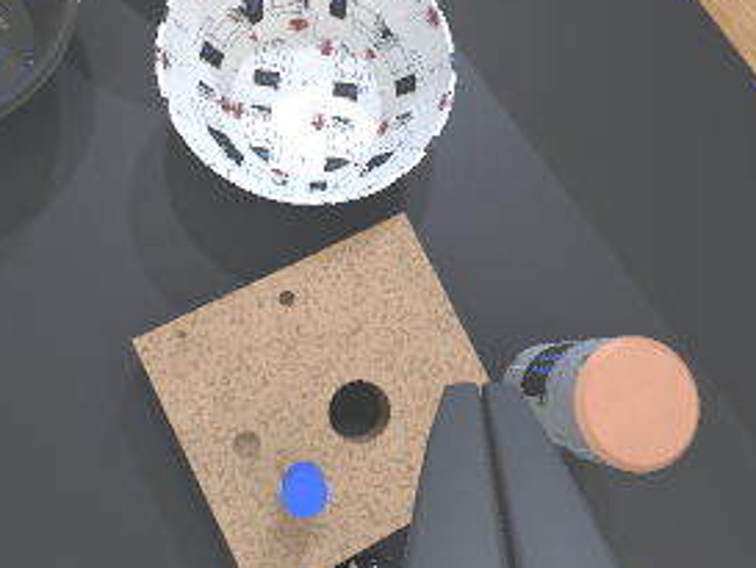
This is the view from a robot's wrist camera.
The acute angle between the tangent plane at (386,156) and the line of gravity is 29°.
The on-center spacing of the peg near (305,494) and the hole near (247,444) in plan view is 38 millimeters.
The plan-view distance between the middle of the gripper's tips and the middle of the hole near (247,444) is 68 millimeters.
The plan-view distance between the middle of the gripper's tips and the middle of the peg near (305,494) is 63 millimeters.
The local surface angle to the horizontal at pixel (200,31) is 63°.
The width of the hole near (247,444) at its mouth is 15 millimeters.
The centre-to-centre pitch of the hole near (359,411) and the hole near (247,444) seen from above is 66 millimeters.
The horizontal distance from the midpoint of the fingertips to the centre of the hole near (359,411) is 20 millimeters.
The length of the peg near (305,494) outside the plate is 37 millimeters.
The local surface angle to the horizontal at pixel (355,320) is 0°.
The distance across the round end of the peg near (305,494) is 23 millimeters.
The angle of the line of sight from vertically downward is 11°.
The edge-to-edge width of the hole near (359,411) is 36 millimeters.
